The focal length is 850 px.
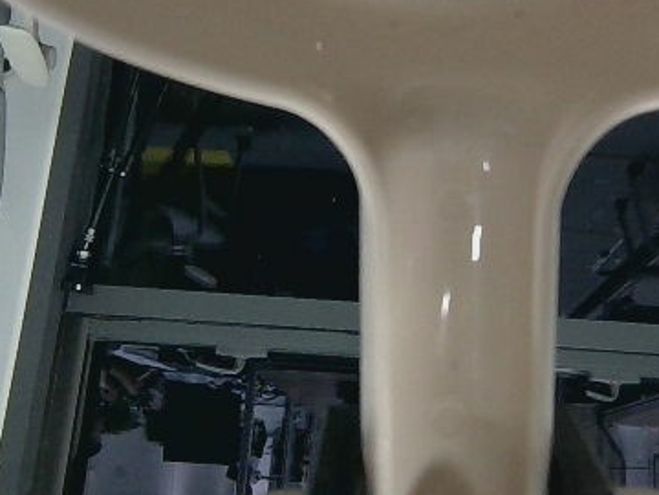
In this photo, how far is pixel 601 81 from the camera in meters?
0.139

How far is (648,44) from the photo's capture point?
0.146 metres

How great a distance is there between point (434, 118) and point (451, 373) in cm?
4.0

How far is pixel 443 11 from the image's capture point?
0.542 feet

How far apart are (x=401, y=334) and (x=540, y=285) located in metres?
0.023

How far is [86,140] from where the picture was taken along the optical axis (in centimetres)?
193.8

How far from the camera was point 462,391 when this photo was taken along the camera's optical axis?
0.128 m

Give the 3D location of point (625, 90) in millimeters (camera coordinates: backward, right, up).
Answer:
(-136, 48, 26)

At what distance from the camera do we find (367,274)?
0.450 feet

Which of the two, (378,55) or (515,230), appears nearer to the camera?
(515,230)

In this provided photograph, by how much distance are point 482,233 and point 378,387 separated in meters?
0.029

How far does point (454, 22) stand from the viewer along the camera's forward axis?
16.1cm

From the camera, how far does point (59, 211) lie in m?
1.856

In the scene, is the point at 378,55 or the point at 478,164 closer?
the point at 478,164

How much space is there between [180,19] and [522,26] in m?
0.063

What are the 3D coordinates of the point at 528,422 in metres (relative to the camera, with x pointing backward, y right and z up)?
(-0.128, 0.030, -0.027)

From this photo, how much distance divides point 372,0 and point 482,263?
67mm

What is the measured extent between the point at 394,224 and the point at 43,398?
5.814ft

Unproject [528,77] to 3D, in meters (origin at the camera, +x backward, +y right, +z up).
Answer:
(-0.142, 0.034, 0.029)

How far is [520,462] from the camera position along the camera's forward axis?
0.417 feet
